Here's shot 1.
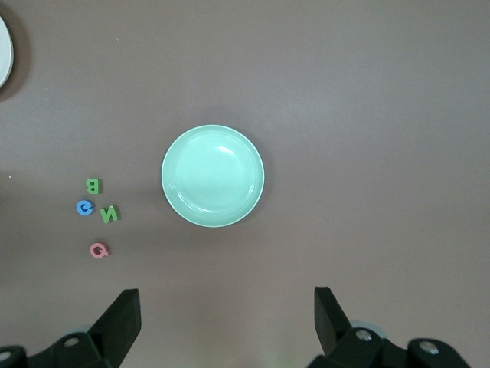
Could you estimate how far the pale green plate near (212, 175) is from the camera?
Roughly 23.3 inches from the viewpoint.
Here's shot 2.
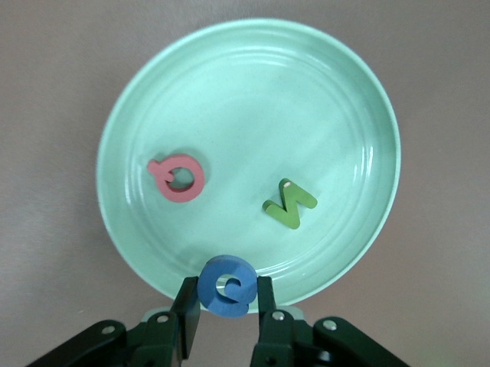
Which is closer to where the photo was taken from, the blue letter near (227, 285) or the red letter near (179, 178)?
It looks like the blue letter is nearer.
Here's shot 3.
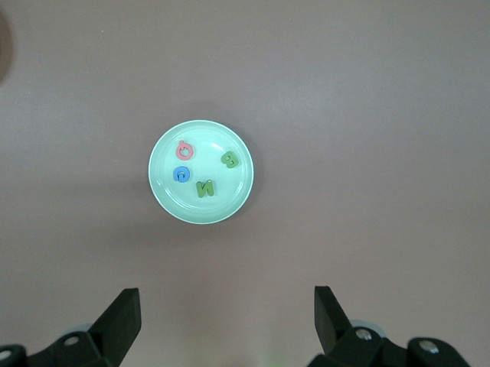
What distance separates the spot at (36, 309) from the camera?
It's roughly 25.0 inches from the lens.
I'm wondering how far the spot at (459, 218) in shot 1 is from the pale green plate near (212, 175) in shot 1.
Looks like 20.2 inches.
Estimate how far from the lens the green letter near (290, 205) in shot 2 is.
Estimated at 8.5 inches.
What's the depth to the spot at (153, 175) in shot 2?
Maybe 7.6 inches.
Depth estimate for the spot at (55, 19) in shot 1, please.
I'd estimate 21.9 inches.
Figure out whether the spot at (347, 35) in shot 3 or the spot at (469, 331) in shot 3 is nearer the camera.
The spot at (347, 35) in shot 3 is nearer the lens.
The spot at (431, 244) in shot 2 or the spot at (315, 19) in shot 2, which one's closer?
It's the spot at (315, 19) in shot 2.
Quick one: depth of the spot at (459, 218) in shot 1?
Around 23.7 inches.
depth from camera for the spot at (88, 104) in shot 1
The camera is 22.8 inches from the spot at (88, 104) in shot 1.
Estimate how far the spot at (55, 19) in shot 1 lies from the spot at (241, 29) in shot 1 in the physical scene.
roughly 13.9 inches
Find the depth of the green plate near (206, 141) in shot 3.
22.5 inches from the camera.
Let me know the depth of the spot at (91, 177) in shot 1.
It's roughly 23.6 inches from the lens.
